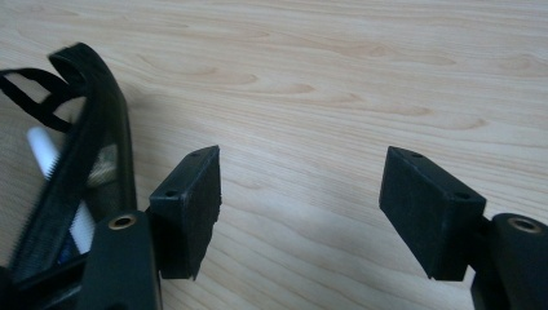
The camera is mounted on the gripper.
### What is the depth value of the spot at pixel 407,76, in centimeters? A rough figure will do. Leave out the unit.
21

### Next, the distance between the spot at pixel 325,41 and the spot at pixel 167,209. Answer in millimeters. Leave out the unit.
230

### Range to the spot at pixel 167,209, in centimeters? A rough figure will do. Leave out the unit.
7

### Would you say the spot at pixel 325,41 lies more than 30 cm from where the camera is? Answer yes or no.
No

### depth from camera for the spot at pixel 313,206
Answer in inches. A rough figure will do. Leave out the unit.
6

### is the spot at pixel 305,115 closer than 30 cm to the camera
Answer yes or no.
Yes

